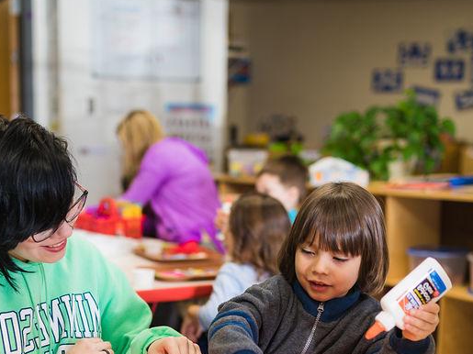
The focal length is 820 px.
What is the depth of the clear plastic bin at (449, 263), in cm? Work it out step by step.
Edge pixels: (407, 263), (467, 268)
Actual span ~ 27.6 cm
Apparent span = sqrt((467 - 407)**2 + (268 - 263)**2) = 60 px
Depth = focal length * actual span / apparent span = 820 * 27.6 / 60 = 377.2 cm
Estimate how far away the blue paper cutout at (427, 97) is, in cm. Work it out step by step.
Edge pixels: (410, 88), (440, 99)
Actual span ~ 33.1 cm
Apparent span = sqrt((440 - 410)**2 + (99 - 88)**2) = 32 px
Depth = focal length * actual span / apparent span = 820 * 33.1 / 32 = 848.2 cm
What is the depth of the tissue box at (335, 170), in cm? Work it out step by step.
Edge pixels: (308, 171), (369, 173)
Actual span ~ 31.3 cm
Apparent span = sqrt((369 - 308)**2 + (173 - 171)**2) = 61 px
Depth = focal length * actual span / apparent span = 820 * 31.3 / 61 = 420.8 cm
